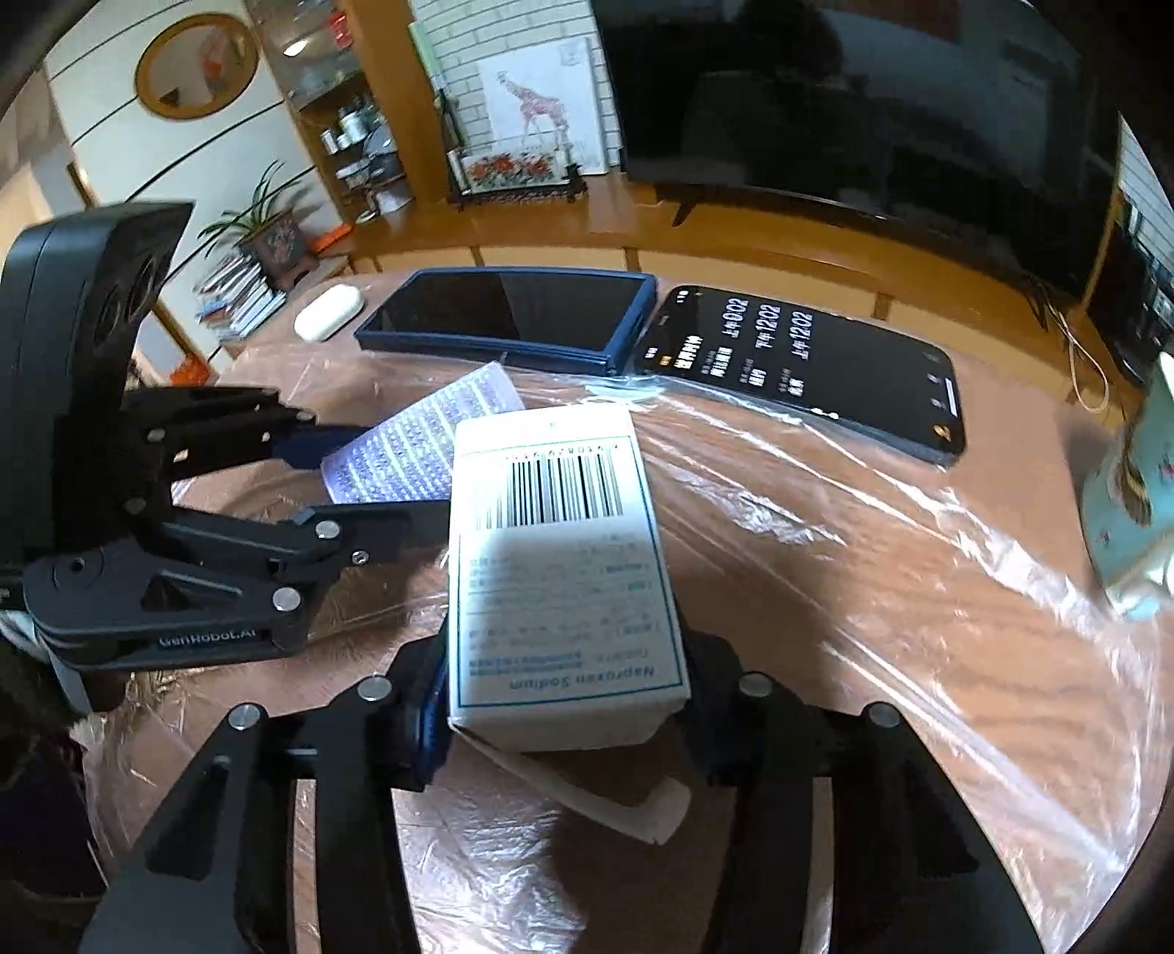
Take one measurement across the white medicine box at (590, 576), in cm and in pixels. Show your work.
Real size: about 4.5 cm
Endpoints: (448, 584), (667, 572)
Size in the image = sqrt((667 - 448)^2 + (584 - 572)^2) = 219 px
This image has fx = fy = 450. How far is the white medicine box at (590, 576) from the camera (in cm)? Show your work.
Depth = focal length * real size / size in the image = 450 * 4.5 / 219 = 9.2 cm
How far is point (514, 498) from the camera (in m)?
0.099
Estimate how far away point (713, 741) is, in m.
0.065
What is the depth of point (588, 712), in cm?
7.4
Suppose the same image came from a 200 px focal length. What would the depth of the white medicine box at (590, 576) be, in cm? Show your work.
Depth = focal length * real size / size in the image = 200 * 4.5 / 219 = 4.1 cm
